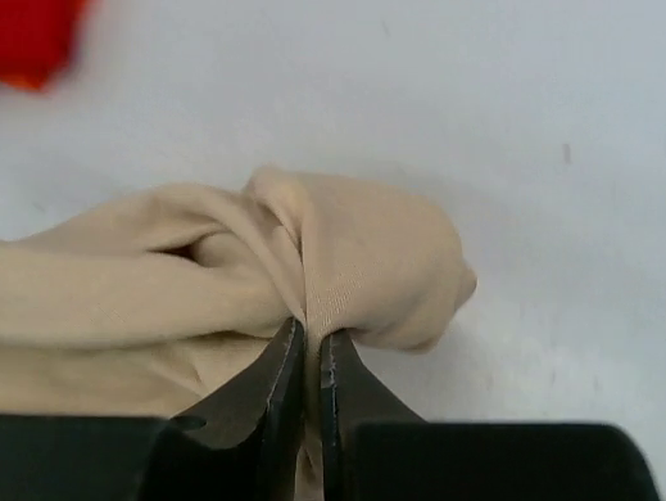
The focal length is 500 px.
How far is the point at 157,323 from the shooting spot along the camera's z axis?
154mm

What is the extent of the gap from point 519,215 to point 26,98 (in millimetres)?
568

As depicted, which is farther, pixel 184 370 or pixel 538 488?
pixel 184 370

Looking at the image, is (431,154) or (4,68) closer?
(431,154)

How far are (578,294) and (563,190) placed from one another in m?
0.086

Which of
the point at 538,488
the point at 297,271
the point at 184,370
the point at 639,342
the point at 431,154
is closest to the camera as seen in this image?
the point at 538,488

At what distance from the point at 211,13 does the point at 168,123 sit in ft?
0.432

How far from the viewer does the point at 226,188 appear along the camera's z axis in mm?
491

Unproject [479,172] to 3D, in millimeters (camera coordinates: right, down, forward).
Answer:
(125, -66, 431)

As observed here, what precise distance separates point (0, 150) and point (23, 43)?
0.129 m

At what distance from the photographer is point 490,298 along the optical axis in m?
0.402

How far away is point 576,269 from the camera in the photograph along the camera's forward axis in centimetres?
39.1

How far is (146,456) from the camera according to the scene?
0.104 feet

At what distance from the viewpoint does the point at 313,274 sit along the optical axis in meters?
0.128

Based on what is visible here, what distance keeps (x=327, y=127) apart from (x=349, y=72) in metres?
0.059

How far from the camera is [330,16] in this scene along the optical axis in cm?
51.1

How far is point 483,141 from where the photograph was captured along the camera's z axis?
1.431 ft

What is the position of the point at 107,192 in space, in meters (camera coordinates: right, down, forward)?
(-0.239, -0.061, 0.533)

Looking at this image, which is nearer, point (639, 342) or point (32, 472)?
point (32, 472)

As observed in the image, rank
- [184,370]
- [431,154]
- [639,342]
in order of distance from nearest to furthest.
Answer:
[184,370] → [639,342] → [431,154]

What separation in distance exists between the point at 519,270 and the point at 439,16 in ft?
0.826

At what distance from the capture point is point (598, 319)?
1.239ft

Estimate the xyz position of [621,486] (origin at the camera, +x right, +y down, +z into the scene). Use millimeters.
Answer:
(19, 15, 31)
